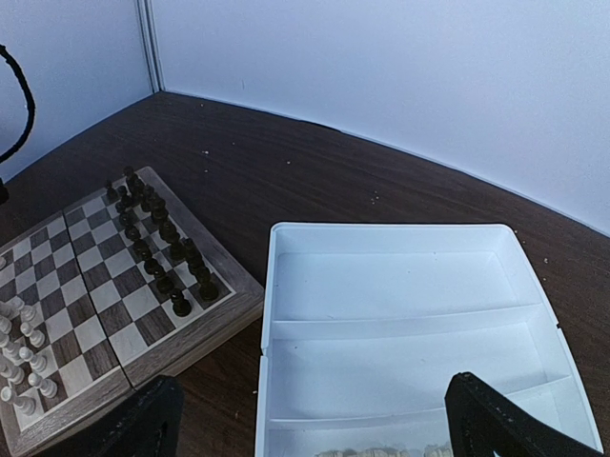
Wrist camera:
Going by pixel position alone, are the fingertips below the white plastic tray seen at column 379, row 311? Yes
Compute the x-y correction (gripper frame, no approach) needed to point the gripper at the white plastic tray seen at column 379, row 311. Right: 2.5 inches / down: 4.1 inches
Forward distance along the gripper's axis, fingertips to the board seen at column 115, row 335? Approx. 4.5 inches
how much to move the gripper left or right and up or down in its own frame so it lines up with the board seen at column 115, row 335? Left: 6.7 inches / down: 3.7 inches
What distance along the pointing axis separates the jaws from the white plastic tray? Approx. 6.8 inches
